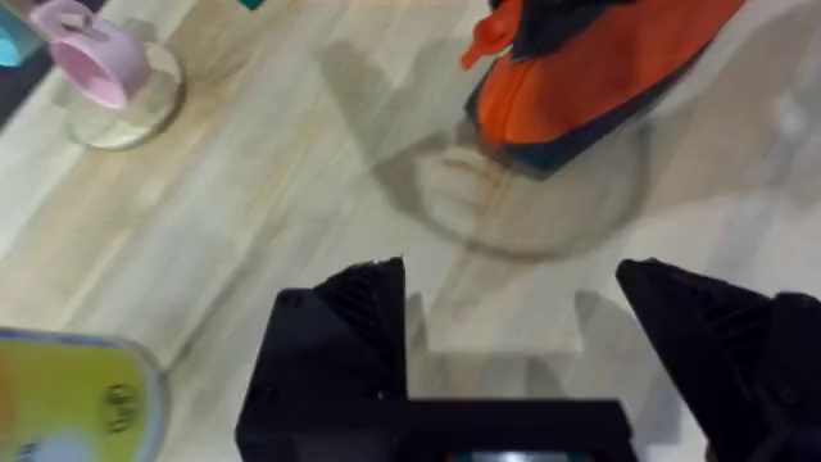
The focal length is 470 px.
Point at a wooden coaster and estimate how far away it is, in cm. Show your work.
Location: (109, 128)
Edge pixels: (79, 142), (180, 68)
Size in the image = √((180 − 79)² + (142 − 68)²) = 125 px
Physical size ≈ 10.2 cm
Depth = focal length × physical size ÷ size in the image = 470 × 10.2 ÷ 125 = 38.4 cm
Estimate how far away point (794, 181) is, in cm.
29.1
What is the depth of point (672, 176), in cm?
30.4
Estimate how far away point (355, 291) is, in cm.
16.4
